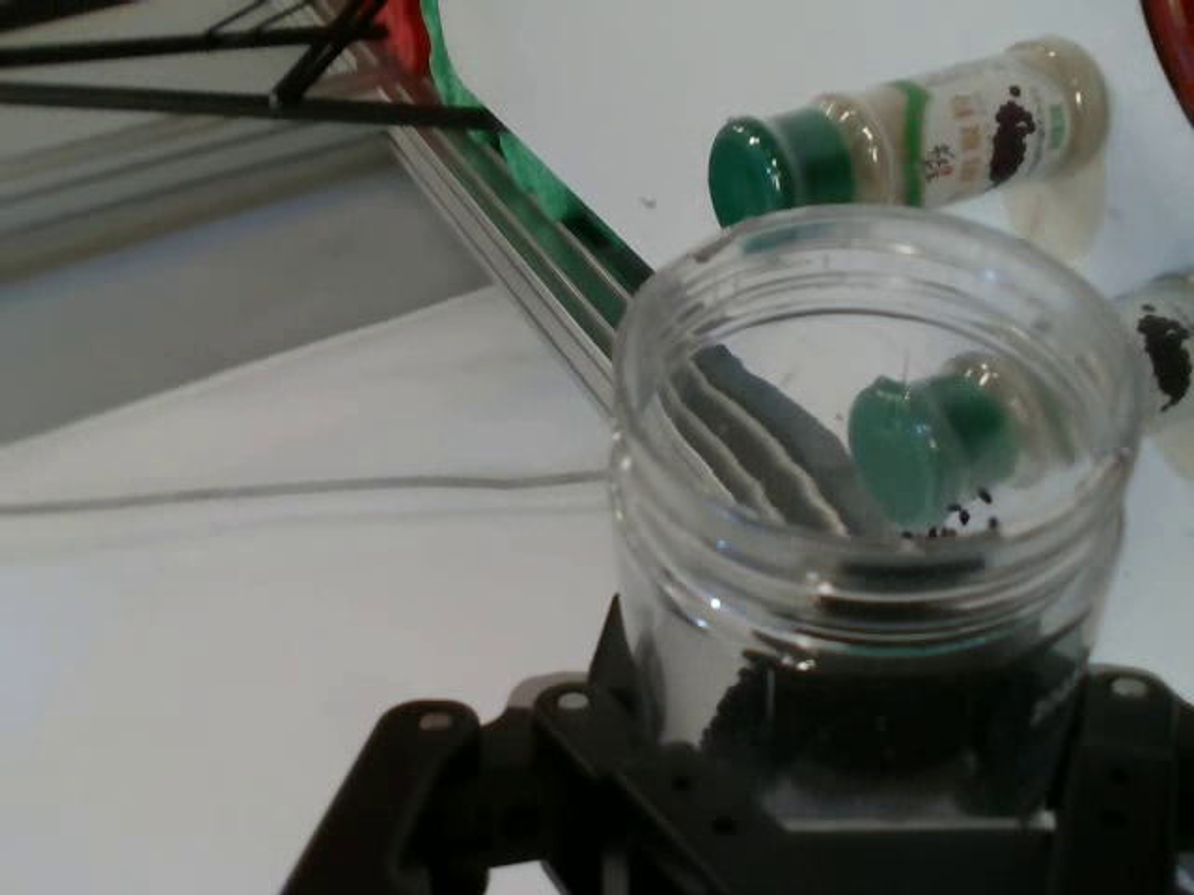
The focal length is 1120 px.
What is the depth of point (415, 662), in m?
0.695
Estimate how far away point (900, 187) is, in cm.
28.9
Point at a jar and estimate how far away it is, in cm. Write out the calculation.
Pixel: (926, 140)
Opposite edges: (712, 194), (1106, 91)
Size in the image = sqrt((1106 - 712)**2 + (194 - 91)**2) = 407 px
Real size ~ 10.9 cm
Depth = focal length * real size / size in the image = 1120 * 10.9 / 407 = 30.0 cm
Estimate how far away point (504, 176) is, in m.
0.967
